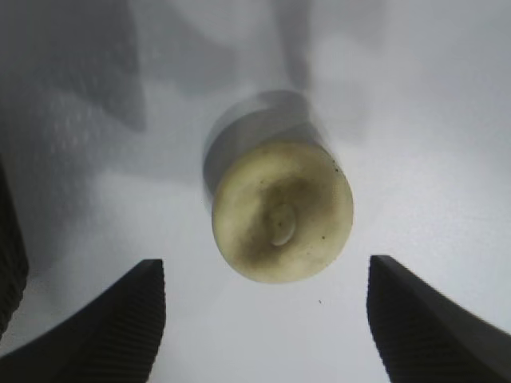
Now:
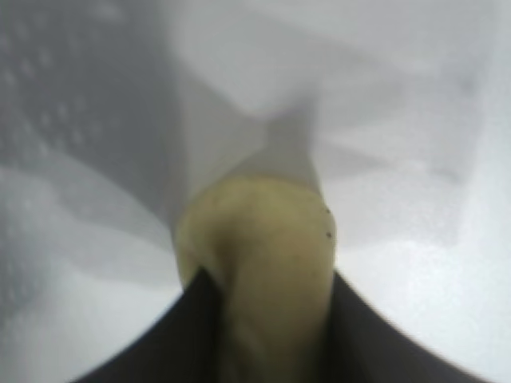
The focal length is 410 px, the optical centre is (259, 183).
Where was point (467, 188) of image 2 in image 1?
[420, 163]
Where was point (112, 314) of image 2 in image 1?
[171, 241]
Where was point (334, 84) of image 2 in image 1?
[337, 88]
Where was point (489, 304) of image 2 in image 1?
[433, 247]
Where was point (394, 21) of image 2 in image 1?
[377, 52]
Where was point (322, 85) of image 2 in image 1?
[330, 89]
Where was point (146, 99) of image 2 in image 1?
[215, 90]
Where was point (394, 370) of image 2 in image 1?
on the gripper
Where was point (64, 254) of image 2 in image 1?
[143, 194]
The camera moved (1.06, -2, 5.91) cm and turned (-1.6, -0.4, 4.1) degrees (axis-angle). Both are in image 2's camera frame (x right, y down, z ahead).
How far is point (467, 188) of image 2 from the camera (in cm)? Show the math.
Same point in image 1: (420, 163)
Lens distortion: small
With the camera's turn undone = (420, 163) rotated by (1.6, 0.4, -4.1) degrees = (421, 140)
Parallax in y = 140 - 188 = -48 px
Pixels from centre = 140 - 183 = -43 px
Depth = (focal length * move down - pixels from centre * move ahead) / parallax = (410 * (-2) - (-43) * 5.91) / (-48) = (-820 - (-254.13)) / (-48) = -565.87 / (-48) = 11.8 cm
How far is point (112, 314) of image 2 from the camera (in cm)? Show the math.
Same point in image 1: (171, 241)
Lens distortion: small
With the camera's turn undone = (171, 241) rotated by (1.6, 0.4, -4.1) degrees = (178, 235)
Parallax in y = 235 - 314 = -79 px
Pixels from centre = 235 - 183 = 52 px
Depth = (focal length * move down - pixels from centre * move ahead) / parallax = (410 * (-2) - 52 * 5.91) / (-79) = (-820 - 307.32) / (-79) = -1127.32 / (-79) = 14.3 cm
